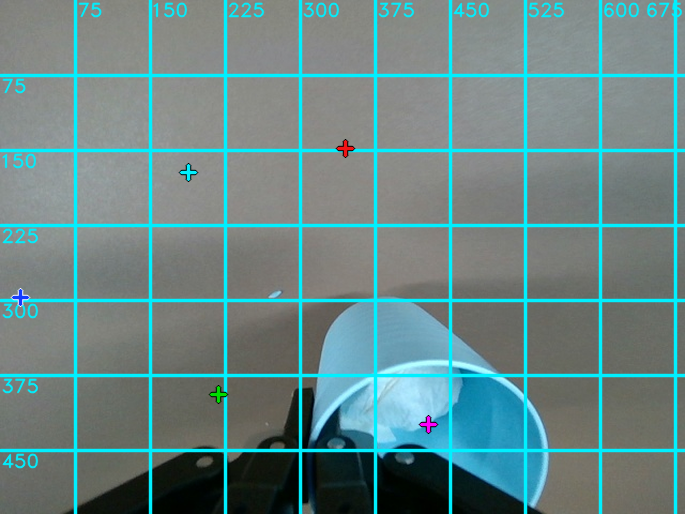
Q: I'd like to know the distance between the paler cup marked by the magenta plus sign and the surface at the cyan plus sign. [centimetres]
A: The distance is about 17.0 centimeters.
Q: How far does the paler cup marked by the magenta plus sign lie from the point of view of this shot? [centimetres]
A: The paler cup marked by the magenta plus sign sits about 18.4 centimeters away.
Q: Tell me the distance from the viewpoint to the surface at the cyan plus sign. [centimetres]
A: 21.4 centimeters from the camera.
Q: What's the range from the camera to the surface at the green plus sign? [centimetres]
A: Looks like 23.7 centimeters.
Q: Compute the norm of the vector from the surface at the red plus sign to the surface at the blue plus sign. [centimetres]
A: 19.5 centimeters or so.
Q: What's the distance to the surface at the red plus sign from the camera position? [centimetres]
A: I'd estimate 20.8 centimeters.
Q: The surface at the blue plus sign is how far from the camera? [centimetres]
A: About 22.6 centimeters.
